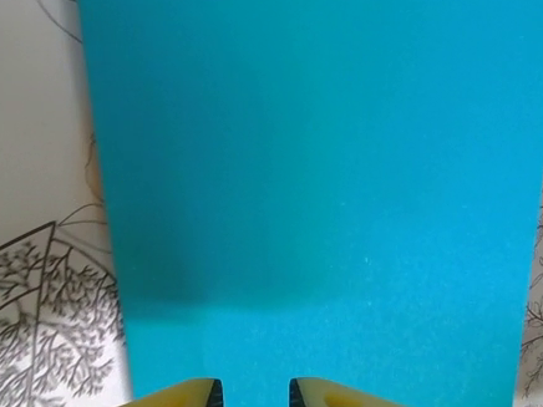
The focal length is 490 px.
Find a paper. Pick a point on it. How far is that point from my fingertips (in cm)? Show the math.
Where the fingertips would meet: pixel (256, 398), depth: about 9.4 cm
Paper: pixel (313, 220), depth: about 10.2 cm
Forward = object depth - fingertip depth = 10.2 - 9.4 = 0.8 cm
Right of the fingertips: about 1.2 cm
Down from the fingertips: about -3.4 cm
Total distance = sqrt(forward^2 + right^2 + down^2) = sqrt(0.8^2 + 1.2^2 + (-3.4)^2) = 3.7 cm
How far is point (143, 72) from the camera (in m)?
0.091
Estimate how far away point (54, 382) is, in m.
0.110
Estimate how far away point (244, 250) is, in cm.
10.5
